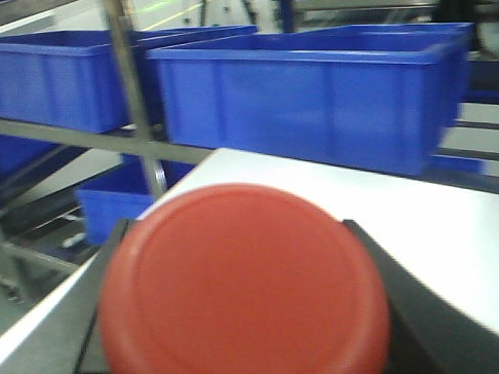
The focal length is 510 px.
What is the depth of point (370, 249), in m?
0.101
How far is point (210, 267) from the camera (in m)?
0.080
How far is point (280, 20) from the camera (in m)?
1.462
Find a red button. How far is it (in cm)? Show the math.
Position in the image: (238, 286)
Opposite edges: (105, 284), (381, 284)
Size in pixels = 381 - 105 = 276 px
Physical size ~ 4.3 cm
Depth = focal length * physical size / size in pixels = 510 * 4.3 / 276 = 7.9 cm
